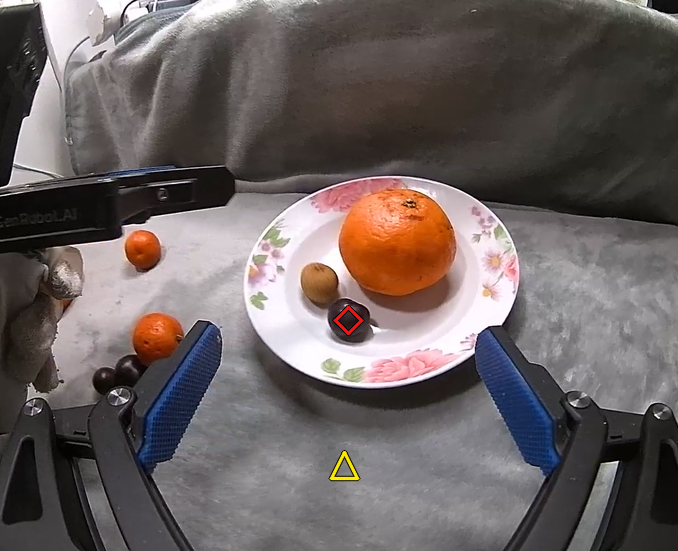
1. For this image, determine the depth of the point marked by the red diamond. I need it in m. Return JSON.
{"answer_m": 0.200}
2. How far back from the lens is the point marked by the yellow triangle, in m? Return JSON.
{"answer_m": 0.157}
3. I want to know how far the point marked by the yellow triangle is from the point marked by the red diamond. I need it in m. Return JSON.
{"answer_m": 0.084}
